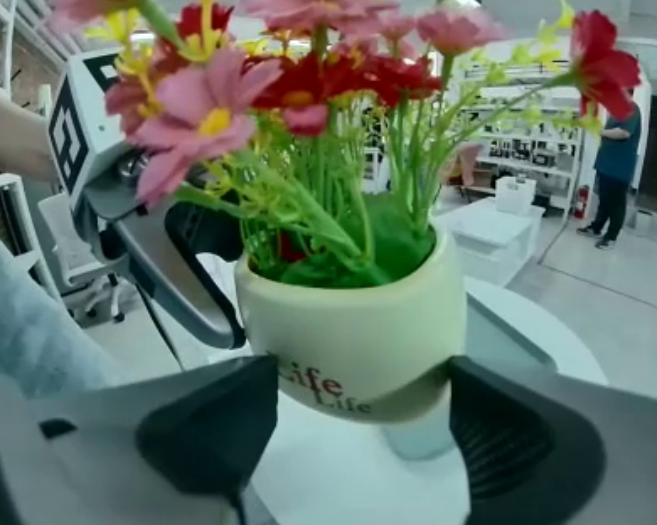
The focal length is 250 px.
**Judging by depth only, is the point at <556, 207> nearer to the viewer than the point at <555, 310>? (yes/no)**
no

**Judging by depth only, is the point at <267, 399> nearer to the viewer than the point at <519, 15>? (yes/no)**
yes

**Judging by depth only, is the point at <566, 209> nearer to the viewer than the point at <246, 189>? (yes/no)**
no

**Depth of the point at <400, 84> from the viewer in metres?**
0.06

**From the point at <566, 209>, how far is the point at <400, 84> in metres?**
3.87

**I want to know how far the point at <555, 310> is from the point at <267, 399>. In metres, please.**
1.83

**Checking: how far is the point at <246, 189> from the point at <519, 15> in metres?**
4.39

